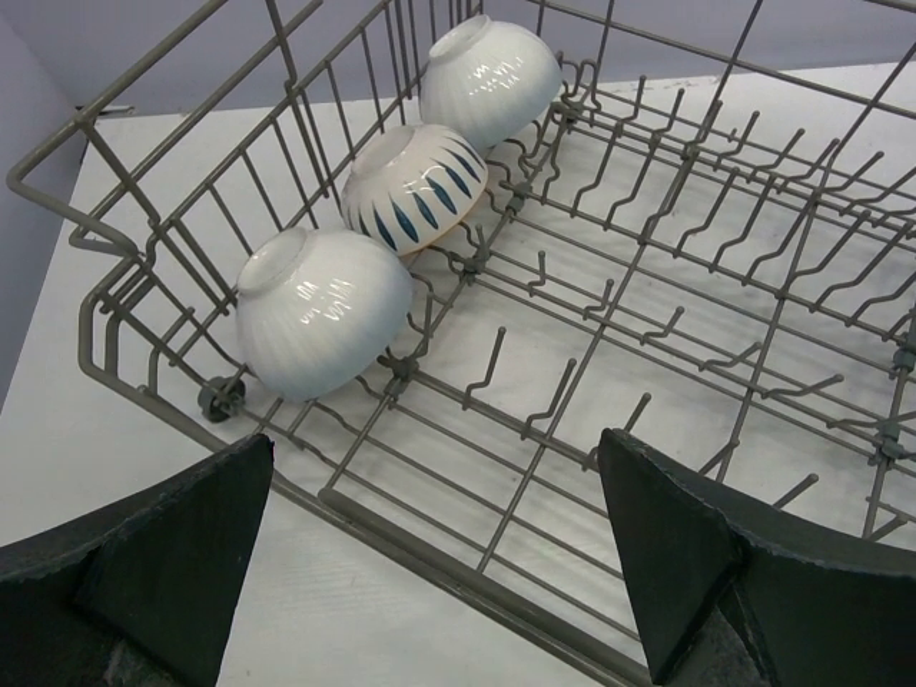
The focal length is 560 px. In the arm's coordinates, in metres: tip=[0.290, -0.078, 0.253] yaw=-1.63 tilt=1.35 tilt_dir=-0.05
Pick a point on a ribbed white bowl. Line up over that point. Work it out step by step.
Ribbed white bowl: pixel (318, 311)
Going straight down, the gripper lands at: (461, 560)
Offset right in the picture ≈ -0.075 m
Offset up in the picture ≈ 0.114 m
Picture right, in the arm's axes = (cos(yaw), sin(yaw)) = (cos(-1.63), sin(-1.63)) = (-0.059, -0.998)
Picture up, in the arm's axes = (-sin(yaw), cos(yaw)) = (0.998, -0.059)
Move = offset right × picture right + offset up × picture up = -0.075 × (-0.059, -0.998) + 0.114 × (0.998, -0.059) = (0.118, 0.068) m
New position = tip + move = (0.290, -0.078) + (0.118, 0.068) = (0.408, -0.010) m
Distance to move = √(0.118² + 0.068²) = 0.136 m
Lined up before moving (within 0.02 m)? 0.136 ≥ 0.02, so no
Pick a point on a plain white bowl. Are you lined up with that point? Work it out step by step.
Plain white bowl: pixel (491, 79)
Going straight down, the gripper lands at: (461, 560)
Offset right in the picture ≈ 0.025 m
Offset up in the picture ≈ 0.309 m
Picture right, in the arm's axes = (cos(yaw), sin(yaw)) = (cos(-1.63), sin(-1.63)) = (-0.059, -0.998)
Picture up, in the arm's axes = (-sin(yaw), cos(yaw)) = (0.998, -0.059)
Move = offset right × picture right + offset up × picture up = 0.025 × (-0.059, -0.998) + 0.309 × (0.998, -0.059) = (0.307, -0.043) m
New position = tip + move = (0.290, -0.078) + (0.307, -0.043) = (0.597, -0.121) m
Distance to move = √(0.307² + (-0.043)²) = 0.310 m
Lined up (within 0.02 m)? 0.310 ≥ 0.02, so no
